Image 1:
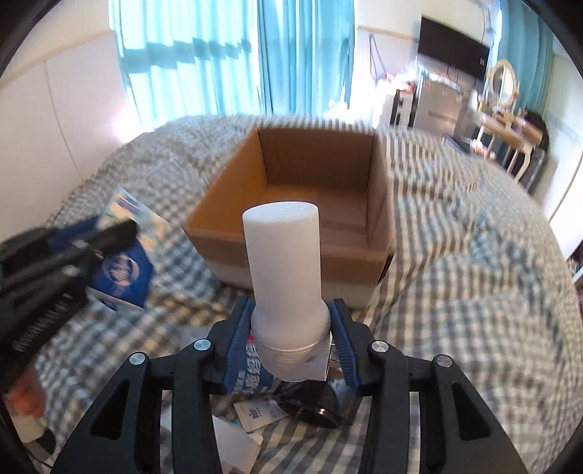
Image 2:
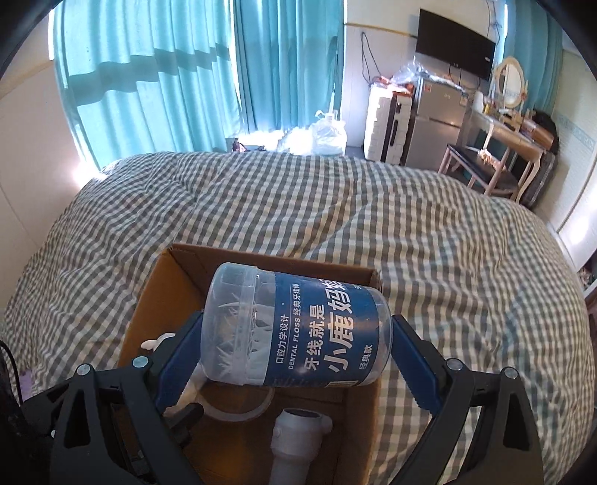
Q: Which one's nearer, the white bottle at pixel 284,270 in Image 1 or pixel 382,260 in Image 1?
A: the white bottle at pixel 284,270 in Image 1
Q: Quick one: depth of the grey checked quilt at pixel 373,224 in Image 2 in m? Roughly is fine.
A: 0.32 m
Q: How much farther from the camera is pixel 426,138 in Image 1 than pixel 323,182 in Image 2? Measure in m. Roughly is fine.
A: 0.08 m
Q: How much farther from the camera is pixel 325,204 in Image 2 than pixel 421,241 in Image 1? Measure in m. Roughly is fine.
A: 0.08 m
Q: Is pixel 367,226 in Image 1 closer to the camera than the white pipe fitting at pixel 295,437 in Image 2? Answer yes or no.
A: no
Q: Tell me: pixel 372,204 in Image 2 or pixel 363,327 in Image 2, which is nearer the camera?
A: pixel 363,327 in Image 2
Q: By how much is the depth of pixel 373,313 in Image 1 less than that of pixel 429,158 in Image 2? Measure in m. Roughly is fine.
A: 1.27 m
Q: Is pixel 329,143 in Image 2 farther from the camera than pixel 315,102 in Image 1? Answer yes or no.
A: no
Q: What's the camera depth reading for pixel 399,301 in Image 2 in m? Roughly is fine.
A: 0.25 m
